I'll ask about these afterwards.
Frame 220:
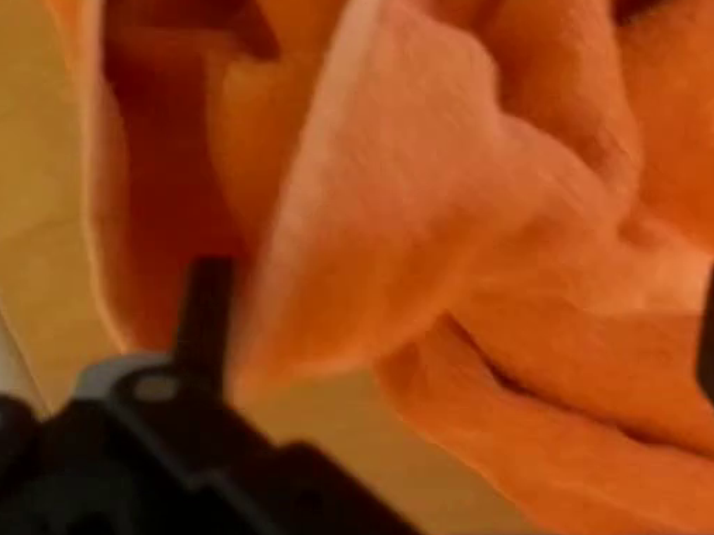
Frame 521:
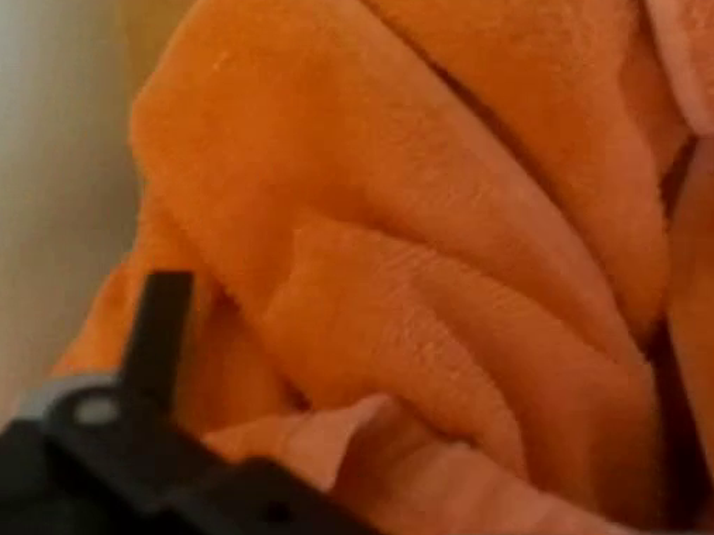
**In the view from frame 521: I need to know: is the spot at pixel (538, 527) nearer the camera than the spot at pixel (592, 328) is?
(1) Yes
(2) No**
(1)

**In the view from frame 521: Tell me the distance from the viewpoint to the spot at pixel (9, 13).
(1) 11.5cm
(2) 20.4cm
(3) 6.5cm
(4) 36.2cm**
(4)

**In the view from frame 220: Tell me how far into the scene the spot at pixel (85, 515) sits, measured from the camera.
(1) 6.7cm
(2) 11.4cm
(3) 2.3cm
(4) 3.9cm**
(2)

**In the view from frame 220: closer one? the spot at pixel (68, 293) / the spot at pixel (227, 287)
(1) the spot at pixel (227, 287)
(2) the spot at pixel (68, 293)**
(1)

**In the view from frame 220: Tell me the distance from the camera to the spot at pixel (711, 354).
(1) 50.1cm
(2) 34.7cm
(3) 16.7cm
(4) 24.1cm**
(3)

